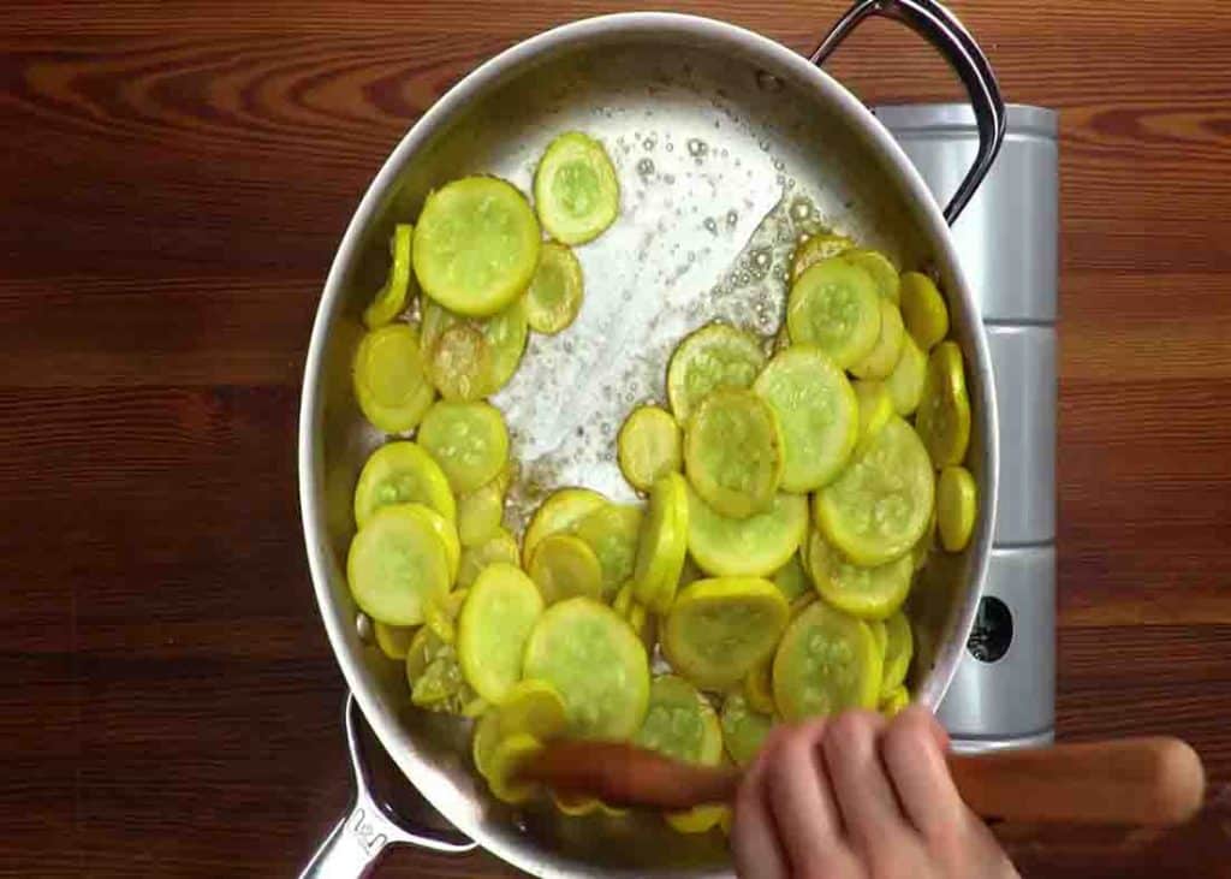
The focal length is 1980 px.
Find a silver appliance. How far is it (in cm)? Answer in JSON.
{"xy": [1022, 399], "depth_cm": 81.4}
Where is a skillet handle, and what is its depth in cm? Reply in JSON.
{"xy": [368, 824], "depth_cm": 73.9}
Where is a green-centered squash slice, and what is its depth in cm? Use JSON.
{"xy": [879, 498], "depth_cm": 78.8}
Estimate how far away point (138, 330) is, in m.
0.842
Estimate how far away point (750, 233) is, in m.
0.822
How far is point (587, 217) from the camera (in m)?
0.809
